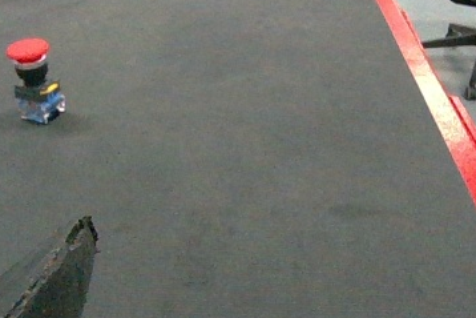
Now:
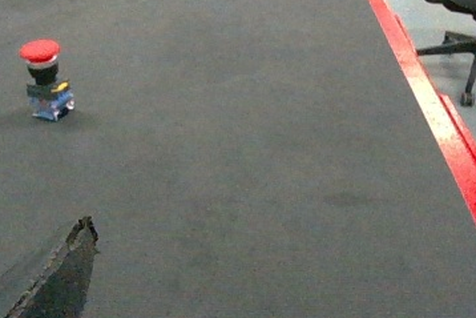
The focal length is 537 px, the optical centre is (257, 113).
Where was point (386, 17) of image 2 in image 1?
[392, 13]
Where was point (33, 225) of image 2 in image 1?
[19, 239]
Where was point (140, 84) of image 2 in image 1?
[135, 84]
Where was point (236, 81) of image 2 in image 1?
[235, 81]
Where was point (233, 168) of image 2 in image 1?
[232, 176]
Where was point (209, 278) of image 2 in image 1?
[206, 299]
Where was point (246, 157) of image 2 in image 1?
[246, 164]
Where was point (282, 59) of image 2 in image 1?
[284, 57]
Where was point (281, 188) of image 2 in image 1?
[283, 198]
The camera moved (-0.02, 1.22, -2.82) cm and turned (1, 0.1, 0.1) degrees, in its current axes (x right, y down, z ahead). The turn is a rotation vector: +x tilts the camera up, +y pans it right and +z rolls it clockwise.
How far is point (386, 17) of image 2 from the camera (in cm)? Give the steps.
Match in image 1: (392, 13)
Lens distortion: small
Corrected for the turn = (392, 13) rotated by (-1, -0.1, -0.1) degrees = (390, 22)
Disparity in y = 22 − 17 = 5 px, too small to triangulate
Depth ≈ 85.6 cm
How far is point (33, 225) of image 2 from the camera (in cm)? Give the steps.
Match in image 1: (19, 239)
Lens distortion: small
Corrected for the turn = (19, 239) rotated by (-1, -0.1, -0.1) degrees = (17, 249)
Disparity in y = 249 − 225 = 24 px
Pixels from centre = 249 − 113 = 136 px
Depth = (focal length × move down − pixels from centre × move ahead) / disparity = (537 × 1.22 − 136 × (-2.82)) / 24 = (655.14 − (-383.52)) / 24 = 1038.66 / 24 = 43.3 cm
